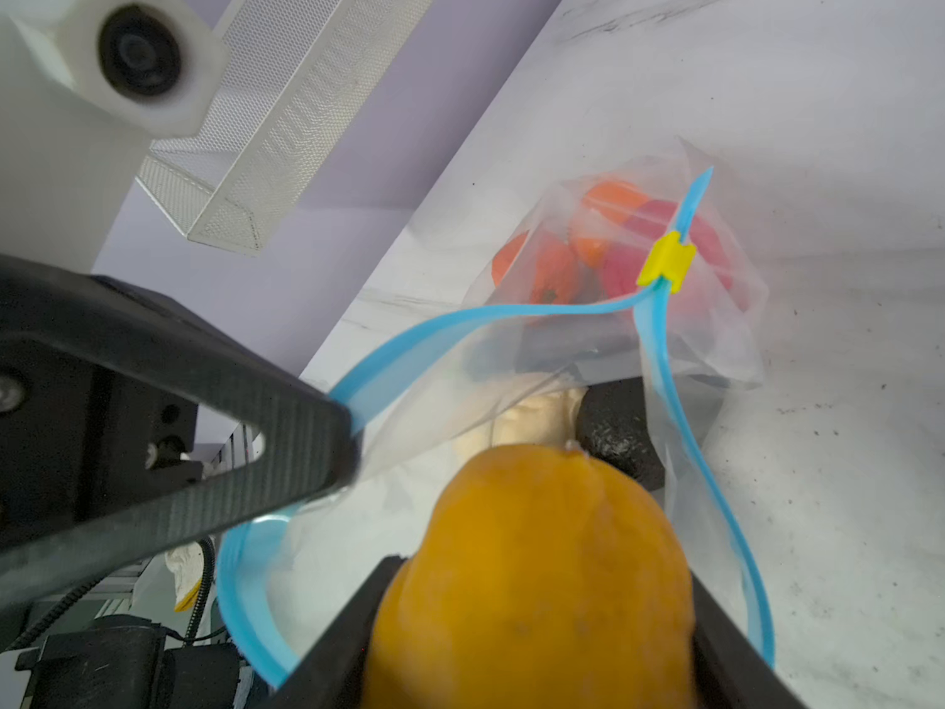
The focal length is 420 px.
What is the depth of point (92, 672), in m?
0.282
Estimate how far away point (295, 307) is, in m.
0.557
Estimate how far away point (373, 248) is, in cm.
56.7
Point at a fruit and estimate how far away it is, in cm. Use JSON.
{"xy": [534, 620], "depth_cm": 6.2}
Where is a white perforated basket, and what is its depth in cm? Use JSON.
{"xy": [337, 31], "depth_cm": 31.0}
